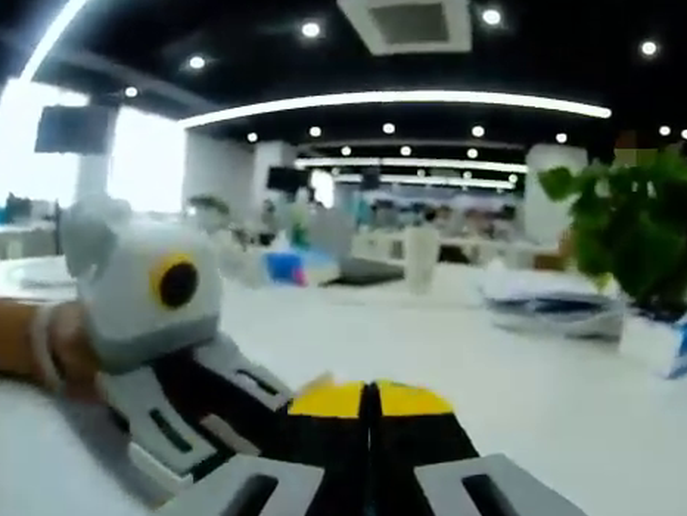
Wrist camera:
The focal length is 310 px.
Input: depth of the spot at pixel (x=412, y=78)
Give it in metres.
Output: 3.532 metres
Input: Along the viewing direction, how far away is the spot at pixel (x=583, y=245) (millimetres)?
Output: 348 millimetres
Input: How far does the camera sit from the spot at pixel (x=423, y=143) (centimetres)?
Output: 500.3 centimetres
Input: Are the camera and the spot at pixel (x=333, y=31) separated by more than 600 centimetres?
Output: no
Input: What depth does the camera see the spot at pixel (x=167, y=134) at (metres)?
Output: 4.453 metres
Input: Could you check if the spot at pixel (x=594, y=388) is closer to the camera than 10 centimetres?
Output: no
